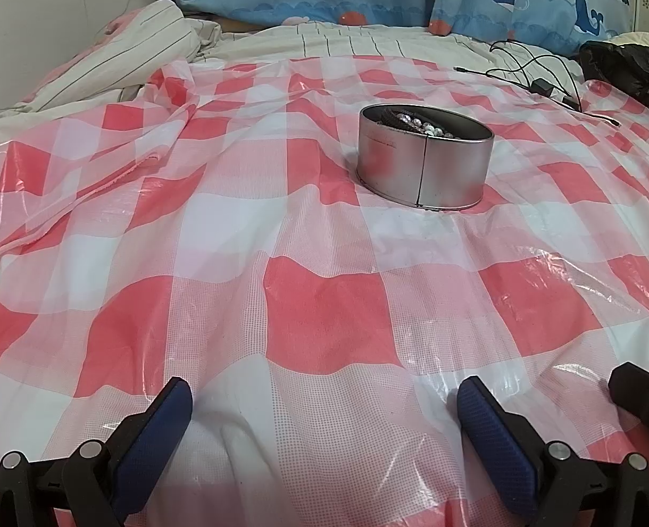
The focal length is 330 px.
closer: point x=391, y=163 or point x=514, y=300 ... Point x=514, y=300.
point x=231, y=124 / point x=116, y=158 distance ... 106 mm.
depth at point x=231, y=124 ... 269 mm.
closer to camera (point x=116, y=158 vs point x=173, y=119) ... Point x=116, y=158.
point x=324, y=66 vs point x=282, y=357 nearer ... Point x=282, y=357.
